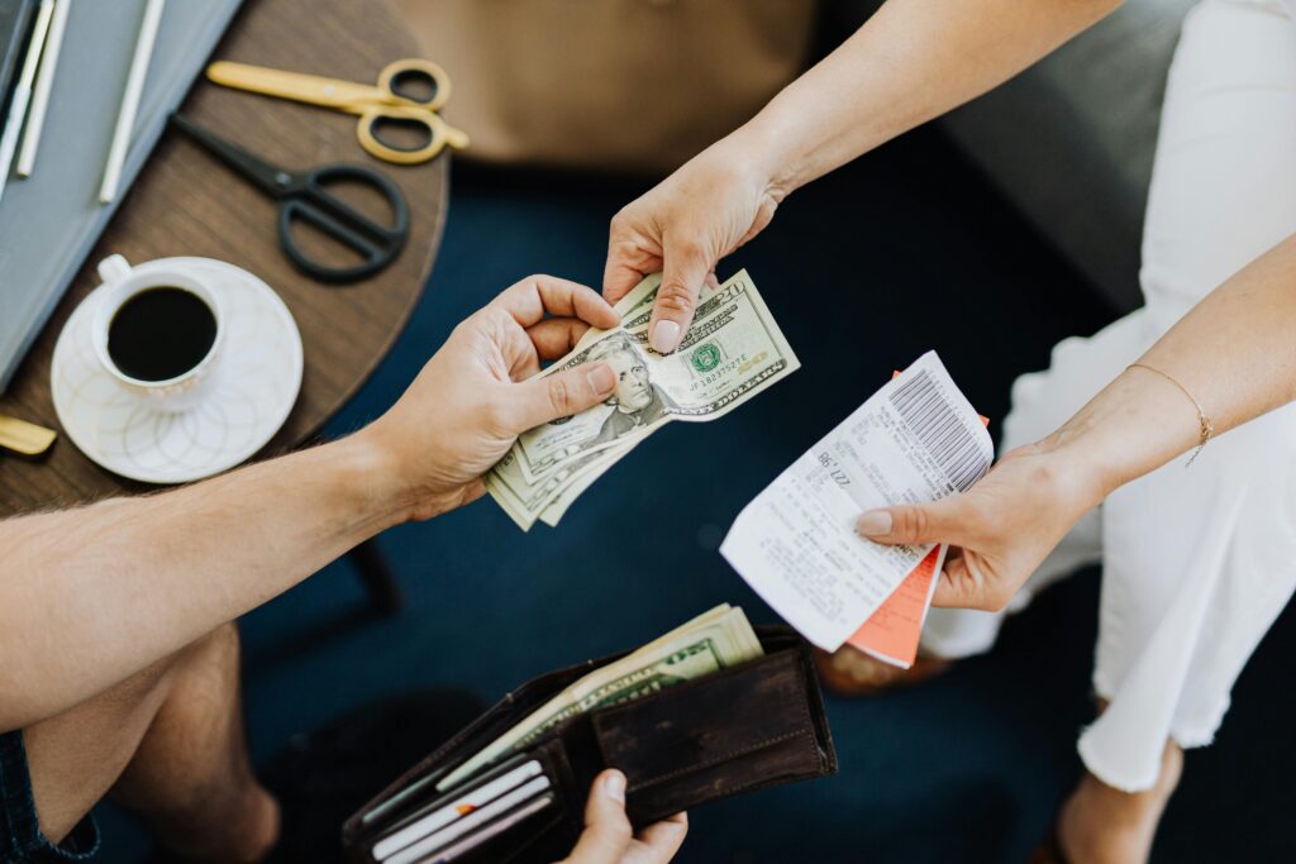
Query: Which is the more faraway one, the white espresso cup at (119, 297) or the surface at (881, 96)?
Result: surface at (881, 96)
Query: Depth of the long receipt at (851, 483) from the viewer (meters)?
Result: 0.72
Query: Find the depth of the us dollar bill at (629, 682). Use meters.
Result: 0.71
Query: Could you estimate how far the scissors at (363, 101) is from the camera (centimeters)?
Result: 78
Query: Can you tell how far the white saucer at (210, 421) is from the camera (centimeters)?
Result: 72
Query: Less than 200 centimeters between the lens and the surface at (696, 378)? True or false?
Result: True.
